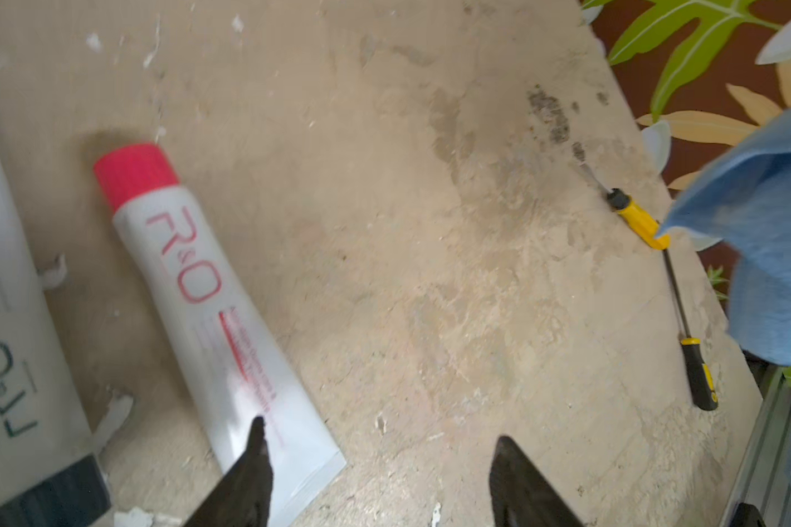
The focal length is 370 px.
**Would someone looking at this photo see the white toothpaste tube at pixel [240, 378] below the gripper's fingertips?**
No

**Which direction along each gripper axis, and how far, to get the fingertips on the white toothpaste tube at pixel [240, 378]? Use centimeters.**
6.2 cm left, 2.9 cm down and 5.6 cm forward

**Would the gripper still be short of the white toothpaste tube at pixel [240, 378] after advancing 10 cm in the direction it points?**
No

